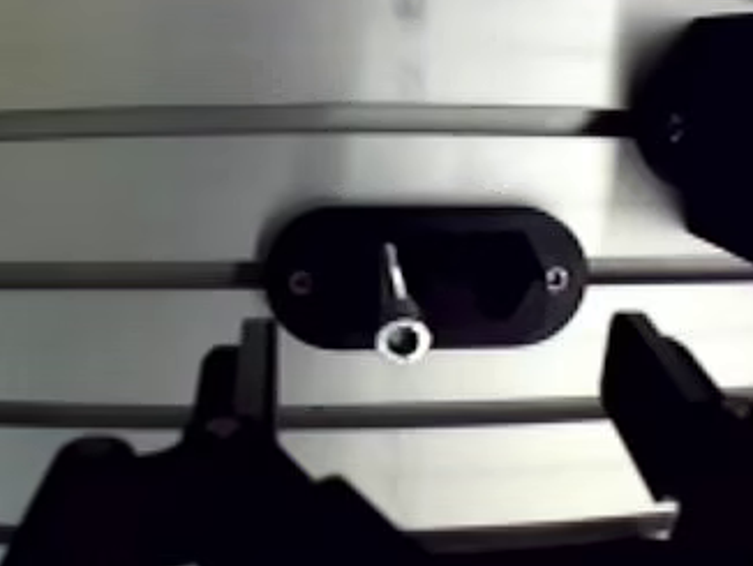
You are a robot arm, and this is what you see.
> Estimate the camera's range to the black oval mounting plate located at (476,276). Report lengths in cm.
27.1 centimetres
